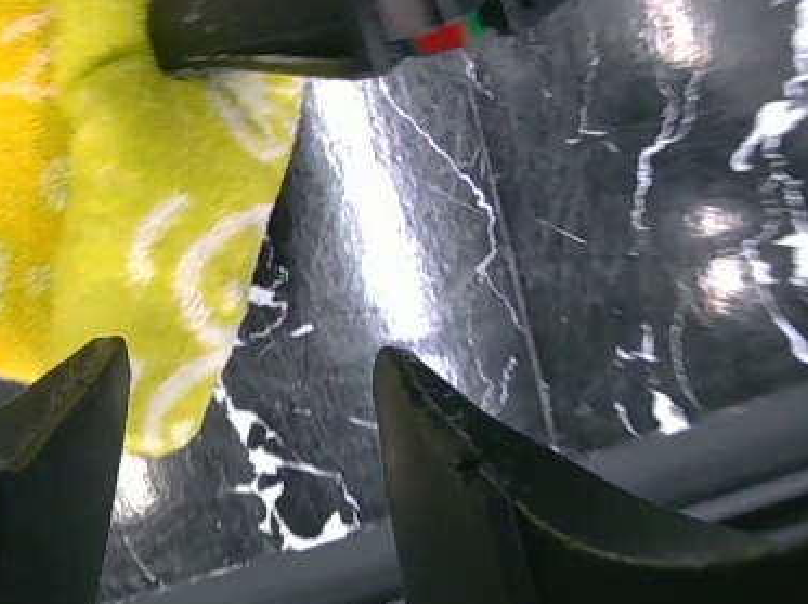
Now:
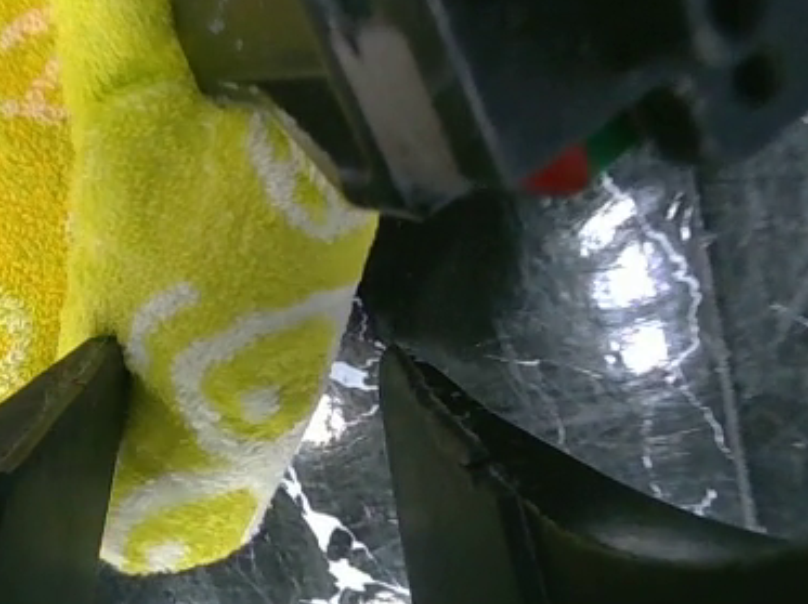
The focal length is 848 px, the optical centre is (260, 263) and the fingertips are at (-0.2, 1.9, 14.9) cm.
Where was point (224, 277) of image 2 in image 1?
[207, 188]
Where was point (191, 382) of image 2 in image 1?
[190, 286]
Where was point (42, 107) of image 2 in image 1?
[28, 87]
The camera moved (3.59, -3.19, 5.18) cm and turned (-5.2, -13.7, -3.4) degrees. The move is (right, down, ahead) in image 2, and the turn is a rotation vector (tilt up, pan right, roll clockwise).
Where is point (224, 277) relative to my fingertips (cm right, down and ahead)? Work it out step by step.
In image 1: (207, 188)
Lens distortion: small
Without the rotation = (207, 188) rotated by (5.2, 13.7, 3.4) degrees = (419, 111)
Shift in x = 419 - 224 = 195 px
Pixels from centre = 419 - 260 = 159 px
Depth = (focal length * move right - pixels from centre * move ahead) / shift = (848 * 3.59 - 159 * 5.18) / 195 = (3044.32 - 823.62) / 195 = 2220.7 / 195 = 11.4 cm
Right of the camera = (x - centre x) * depth / focal length = (224 - 260) * 11.4 / 848 = -0.5 cm
Down from the camera = (y - centre y) * depth / focal length = (277 - 263) * 11.4 / 848 = 0.2 cm
Offset = (right, down, depth) - fingertips = (-0.5, 0.2, 11.4) - (-0.2, 1.9, 14.9) = (-0.3, -1.7, -3.5) cm
Between the fingers? no
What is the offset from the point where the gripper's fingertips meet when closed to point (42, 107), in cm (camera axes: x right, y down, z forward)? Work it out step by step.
In image 1: (28, 87)
Lens distortion: small
Without the rotation = (28, 87) rotated by (5.2, 13.7, 3.4) degrees = (246, 5)
Shift in x = 246 - 42 = 204 px
Pixels from centre = 246 - 260 = -14 px
Depth = (focal length * move right - pixels from centre * move ahead) / shift = (848 * 3.59 - (-14) * 5.18) / 204 = (3044.32 - (-72.52)) / 204 = 3116.84 / 204 = 15.3 cm
Right of the camera = (x - centre x) * depth / focal length = (42 - 260) * 15.3 / 848 = -3.9 cm
Down from the camera = (y - centre y) * depth / focal length = (107 - 263) * 15.3 / 848 = -2.8 cm
Offset = (right, down, depth) - fingertips = (-3.9, -2.8, 15.3) - (-0.2, 1.9, 14.9) = (-3.7, -4.7, 0.4) cm
Between the fingers? no
